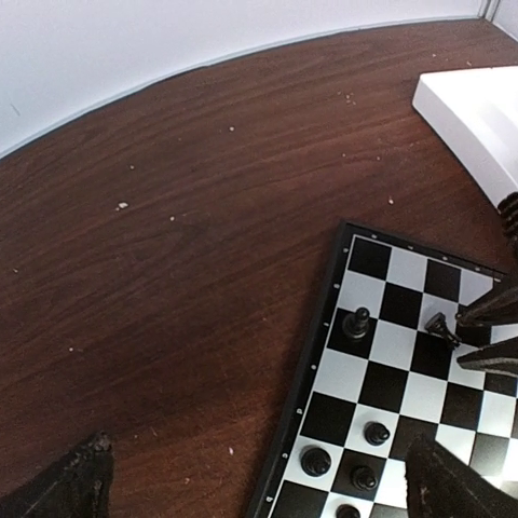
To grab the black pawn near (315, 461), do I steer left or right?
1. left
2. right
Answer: 2.
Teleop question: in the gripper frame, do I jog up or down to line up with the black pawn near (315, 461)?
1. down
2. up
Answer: 1.
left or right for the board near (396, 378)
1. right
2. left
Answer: 1.
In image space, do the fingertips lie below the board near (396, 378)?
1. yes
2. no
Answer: 1.
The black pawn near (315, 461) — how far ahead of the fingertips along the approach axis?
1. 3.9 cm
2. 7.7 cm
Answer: 2.
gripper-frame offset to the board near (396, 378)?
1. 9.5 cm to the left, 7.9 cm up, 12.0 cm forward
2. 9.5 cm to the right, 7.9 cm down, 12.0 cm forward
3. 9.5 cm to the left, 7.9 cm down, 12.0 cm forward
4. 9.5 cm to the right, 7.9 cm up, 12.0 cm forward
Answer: 2.
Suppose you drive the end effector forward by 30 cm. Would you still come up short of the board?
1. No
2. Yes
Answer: 1.
